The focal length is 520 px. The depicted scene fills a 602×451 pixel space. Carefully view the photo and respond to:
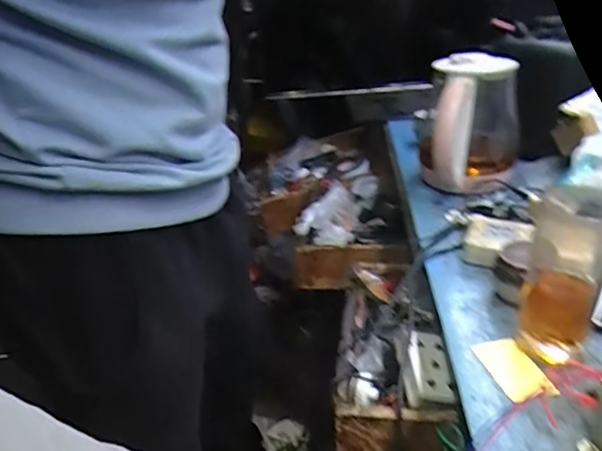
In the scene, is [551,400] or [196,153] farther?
[196,153]

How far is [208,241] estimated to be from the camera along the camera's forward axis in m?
0.600

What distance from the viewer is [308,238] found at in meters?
0.953

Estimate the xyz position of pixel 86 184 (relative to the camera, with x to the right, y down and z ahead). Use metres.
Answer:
(-0.179, -0.034, 0.438)

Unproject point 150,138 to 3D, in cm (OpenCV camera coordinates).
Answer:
(-13.1, -7.6, 45.5)

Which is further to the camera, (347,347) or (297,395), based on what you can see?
(297,395)

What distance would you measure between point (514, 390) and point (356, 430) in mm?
186

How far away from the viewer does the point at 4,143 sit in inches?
15.50

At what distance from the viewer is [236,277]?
675 mm

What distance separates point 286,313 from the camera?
1711 millimetres

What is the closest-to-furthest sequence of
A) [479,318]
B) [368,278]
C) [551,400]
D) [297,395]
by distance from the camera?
[551,400]
[479,318]
[368,278]
[297,395]

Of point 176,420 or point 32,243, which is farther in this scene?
point 176,420

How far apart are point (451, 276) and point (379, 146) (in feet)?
3.121

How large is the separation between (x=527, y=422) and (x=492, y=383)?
4.8cm

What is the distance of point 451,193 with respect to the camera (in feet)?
2.699

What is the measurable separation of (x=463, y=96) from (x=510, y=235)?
22.7 cm

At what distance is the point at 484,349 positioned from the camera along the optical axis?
49.6 cm

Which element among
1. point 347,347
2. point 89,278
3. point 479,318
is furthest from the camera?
point 347,347

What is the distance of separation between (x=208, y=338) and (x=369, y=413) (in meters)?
0.554

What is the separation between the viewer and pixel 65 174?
0.424 metres

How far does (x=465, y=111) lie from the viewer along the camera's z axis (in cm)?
74.3

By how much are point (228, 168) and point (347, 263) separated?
1.368 feet

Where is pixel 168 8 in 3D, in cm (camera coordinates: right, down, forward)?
(-9.4, -15.4, 37.2)
